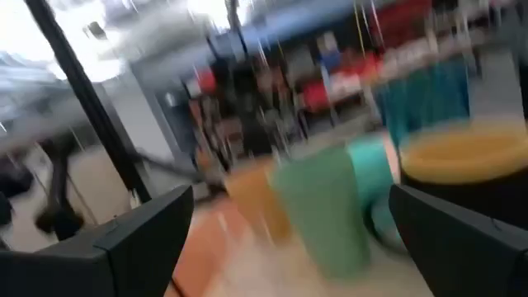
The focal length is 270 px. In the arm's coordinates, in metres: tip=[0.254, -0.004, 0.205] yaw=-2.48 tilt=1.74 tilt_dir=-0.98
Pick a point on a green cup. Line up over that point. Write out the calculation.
Green cup: pixel (322, 207)
Going straight down, the gripper lands: below the picture
Error right in the picture ≈ 0.016 m
Error up in the picture ≈ 0.115 m
Picture right, in the arm's axes = (cos(yaw), sin(yaw)) = (cos(-2.48), sin(-2.48)) = (-0.789, -0.614)
Picture up, in the arm's axes = (-sin(yaw), cos(yaw)) = (0.614, -0.789)
Move = error right · picture right + error up · picture up = 0.016 · (-0.789, -0.614) + 0.115 · (0.614, -0.789) = (0.058, -0.101) m
New position = tip + move = (0.254, -0.004) + (0.058, -0.101) = (0.312, -0.105) m
Length of the move = √(0.058² + (-0.101)²) = 0.116 m
Lined up already (within 0.02 m)? 0.116 ≥ 0.02, so no
